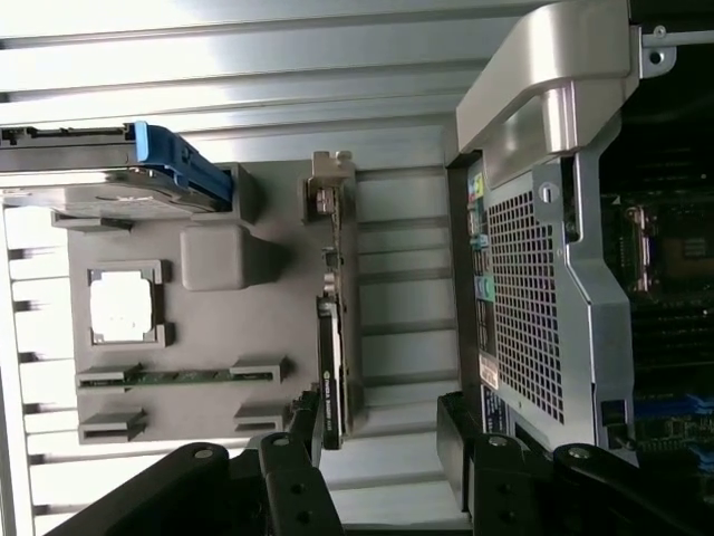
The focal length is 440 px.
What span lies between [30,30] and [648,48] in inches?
16.14

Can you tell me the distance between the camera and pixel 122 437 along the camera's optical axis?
0.307m

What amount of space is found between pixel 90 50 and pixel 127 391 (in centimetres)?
25.9

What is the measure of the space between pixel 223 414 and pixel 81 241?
6.63 inches

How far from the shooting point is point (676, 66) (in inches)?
7.02

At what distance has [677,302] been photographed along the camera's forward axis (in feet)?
1.056

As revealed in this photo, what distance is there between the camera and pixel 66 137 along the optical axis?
0.180m

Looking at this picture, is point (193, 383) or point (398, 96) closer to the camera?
point (193, 383)

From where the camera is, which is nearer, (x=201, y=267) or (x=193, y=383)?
(x=201, y=267)

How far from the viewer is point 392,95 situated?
0.336 m

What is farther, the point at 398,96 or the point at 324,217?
the point at 398,96

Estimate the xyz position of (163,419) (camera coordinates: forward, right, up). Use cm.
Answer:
(33.2, -14.6, -11.1)

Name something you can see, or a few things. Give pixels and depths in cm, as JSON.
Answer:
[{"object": "gpu", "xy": [331, 335], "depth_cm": 25.7}]

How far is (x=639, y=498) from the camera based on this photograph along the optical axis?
0.262ft

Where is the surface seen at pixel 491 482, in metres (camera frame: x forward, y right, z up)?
(0.086, 0.027, -0.041)

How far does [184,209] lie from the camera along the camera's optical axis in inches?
10.87

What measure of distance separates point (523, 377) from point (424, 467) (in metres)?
0.138

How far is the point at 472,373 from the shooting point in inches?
12.74
